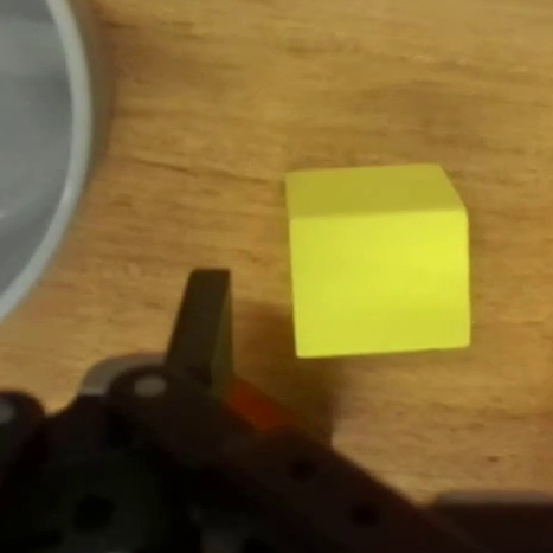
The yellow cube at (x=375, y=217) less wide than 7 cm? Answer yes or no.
Yes.
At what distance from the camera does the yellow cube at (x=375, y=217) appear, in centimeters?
16.0 cm.
